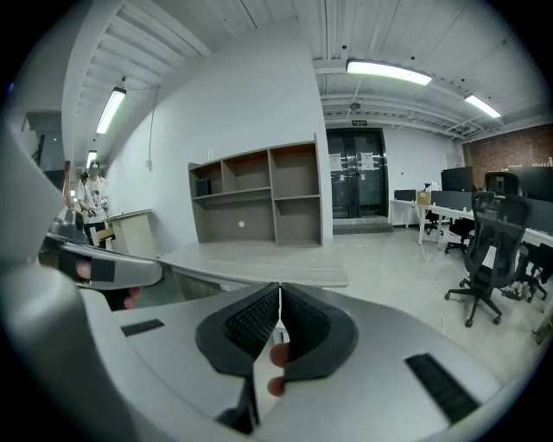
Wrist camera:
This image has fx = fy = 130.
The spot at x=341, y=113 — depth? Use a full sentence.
The estimated depth of the spot at x=341, y=113 from the camera is 7.5 ft.

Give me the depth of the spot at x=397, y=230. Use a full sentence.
Seen from the camera, the spot at x=397, y=230 lies at a depth of 8.3 ft.

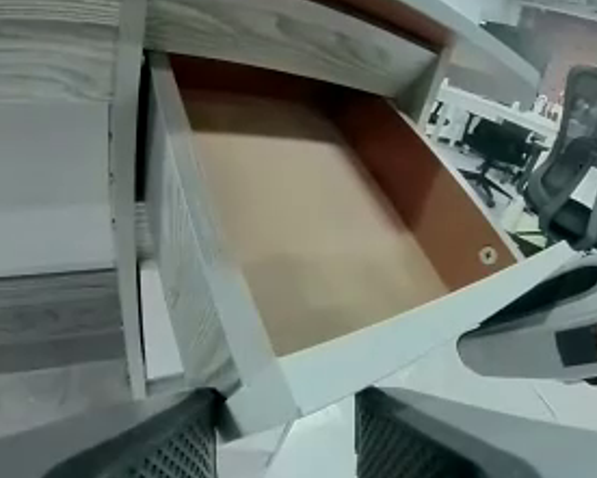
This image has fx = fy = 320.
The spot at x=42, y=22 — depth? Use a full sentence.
The estimated depth of the spot at x=42, y=22 from the camera is 0.3 ft.

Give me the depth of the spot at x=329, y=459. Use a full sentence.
Seen from the camera, the spot at x=329, y=459 lies at a depth of 2.0 ft.

